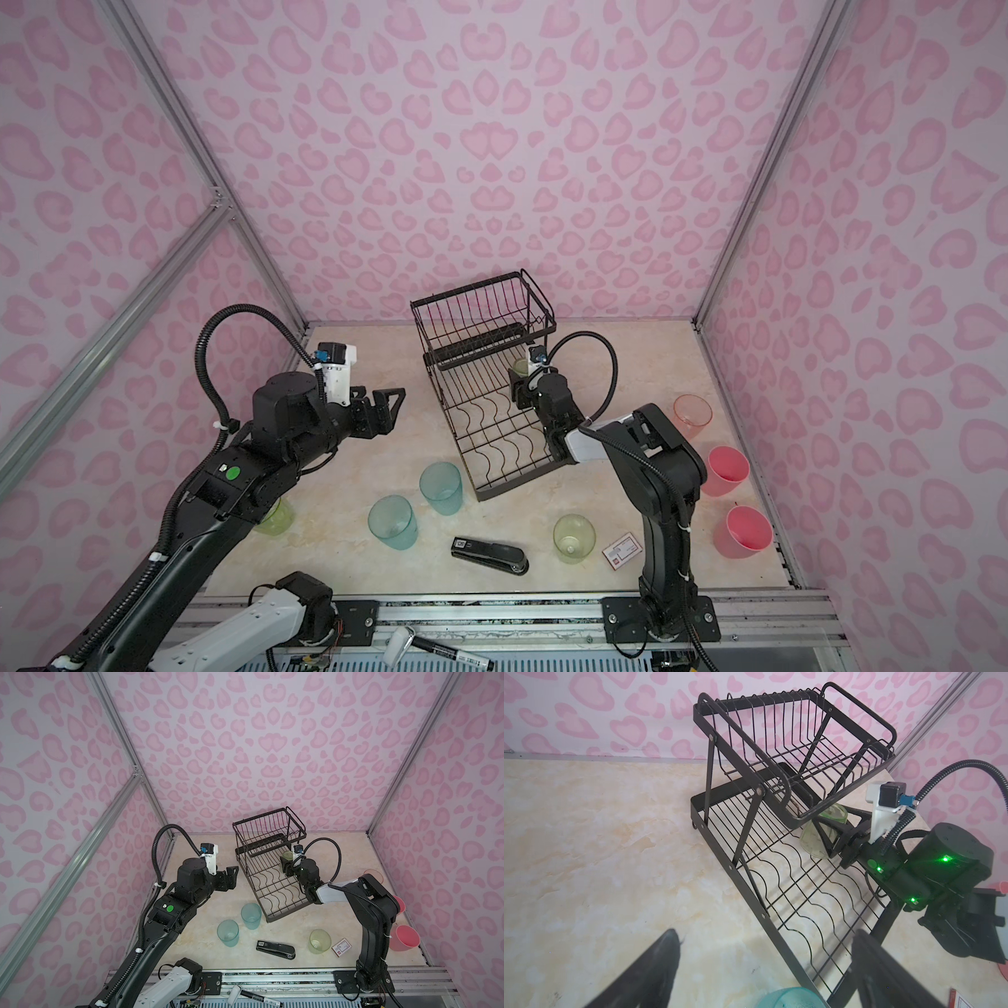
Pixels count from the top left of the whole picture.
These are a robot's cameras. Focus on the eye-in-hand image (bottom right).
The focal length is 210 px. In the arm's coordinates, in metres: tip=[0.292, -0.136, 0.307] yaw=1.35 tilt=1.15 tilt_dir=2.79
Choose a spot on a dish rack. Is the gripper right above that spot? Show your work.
Dish rack: pixel (731, 866)
Spot straight below the gripper: (711, 978)
Error right in the image ~ 0.007 m
Error up in the image ~ 0.155 m
Image right, in the arm's axes = (cos(yaw), sin(yaw)) = (cos(1.35), sin(1.35)) = (0.219, 0.976)
Image up, in the arm's axes = (-sin(yaw), cos(yaw)) = (-0.976, 0.219)
Move = error right * image right + error up * image up = 0.007 * (0.219, 0.976) + 0.155 * (-0.976, 0.219) = (-0.150, 0.041) m
Goal = tip + move = (0.292, -0.136) + (-0.150, 0.041) = (0.142, -0.095) m
Length of the move = sqrt((-0.150)**2 + 0.041**2) = 0.156 m
Lined up (within 0.02 m)? 0.156 >= 0.02, so no
